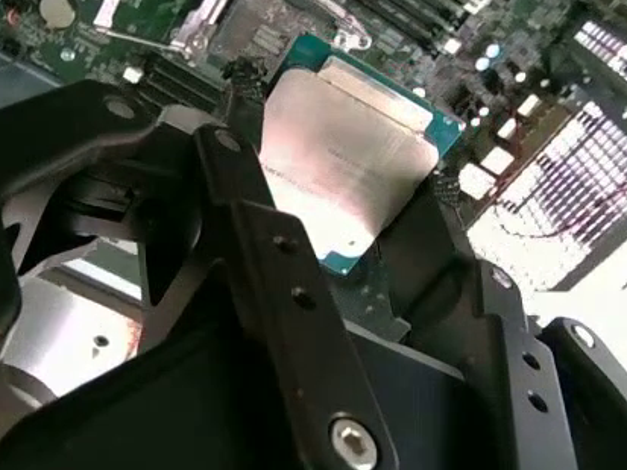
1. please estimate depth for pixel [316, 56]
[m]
I'd say 0.133 m.
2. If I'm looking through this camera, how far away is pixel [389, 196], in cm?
Its depth is about 14.9 cm.
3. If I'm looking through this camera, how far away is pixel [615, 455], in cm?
9.7 cm, roughly.
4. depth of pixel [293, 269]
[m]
I'd say 0.084 m.
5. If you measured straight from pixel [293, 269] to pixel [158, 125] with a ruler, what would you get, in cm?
I'd say 4.7 cm.
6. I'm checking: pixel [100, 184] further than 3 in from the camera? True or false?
true
